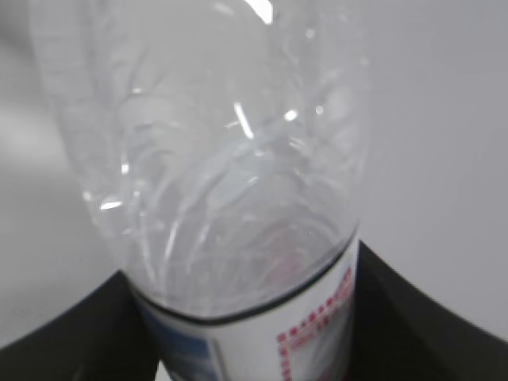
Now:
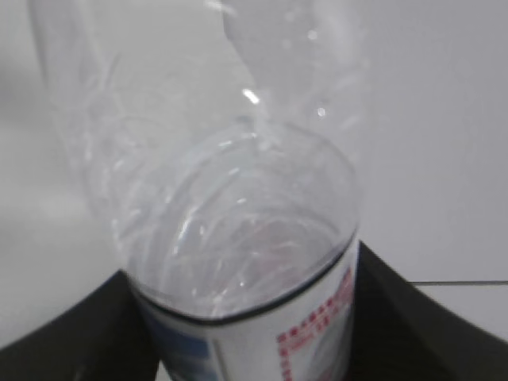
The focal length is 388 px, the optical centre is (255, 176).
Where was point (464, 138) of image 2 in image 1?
[447, 194]
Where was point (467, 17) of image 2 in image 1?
[478, 83]
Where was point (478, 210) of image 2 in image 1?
[443, 264]
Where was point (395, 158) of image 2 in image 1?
[379, 195]
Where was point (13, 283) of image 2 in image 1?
out of view
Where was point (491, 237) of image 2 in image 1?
[449, 292]
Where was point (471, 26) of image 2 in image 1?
[480, 93]
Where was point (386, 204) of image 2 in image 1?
[359, 236]
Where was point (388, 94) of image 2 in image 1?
[388, 134]
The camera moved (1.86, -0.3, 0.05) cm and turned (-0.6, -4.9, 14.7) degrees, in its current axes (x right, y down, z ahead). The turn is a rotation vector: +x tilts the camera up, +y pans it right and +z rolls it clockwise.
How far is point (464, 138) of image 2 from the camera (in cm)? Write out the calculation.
Same point in image 1: (447, 194)
Lens distortion: small
Corrected for the turn = (447, 194) rotated by (0.6, 4.9, -14.7) degrees = (488, 135)
Disparity in x = 488 − 464 = 24 px
Pixels from centre = 488 − 255 = 233 px
Depth = (focal length × move right − pixels from centre × move ahead) / disparity = (388 × 1.86 − 233 × 0.05) / 24 = (721.68 − 11.65) / 24 = 710.03 / 24 = 29.6 cm
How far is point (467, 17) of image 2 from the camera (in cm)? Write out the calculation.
Same point in image 1: (478, 83)
Lens distortion: small
Corrected for the turn = (478, 83) rotated by (0.6, 4.9, -14.7) degrees = (491, 13)
Disparity in x = 491 − 467 = 24 px
Pixels from centre = 491 − 255 = 236 px
Depth = (focal length × move right − pixels from centre × move ahead) / disparity = (388 × 1.86 − 236 × 0.05) / 24 = (721.68 − 11.8) / 24 = 709.88 / 24 = 29.6 cm
